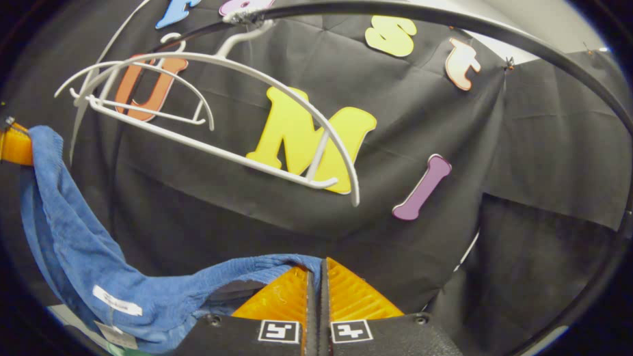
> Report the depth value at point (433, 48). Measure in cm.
I'd say 63.0cm.
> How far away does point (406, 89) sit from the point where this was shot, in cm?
63.8cm or so.
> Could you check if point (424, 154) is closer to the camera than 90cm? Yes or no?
Yes
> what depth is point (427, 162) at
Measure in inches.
27.1in, roughly.
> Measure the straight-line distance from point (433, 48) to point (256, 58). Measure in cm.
Roughly 67.2cm in a straight line.
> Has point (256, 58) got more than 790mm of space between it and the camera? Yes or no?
No
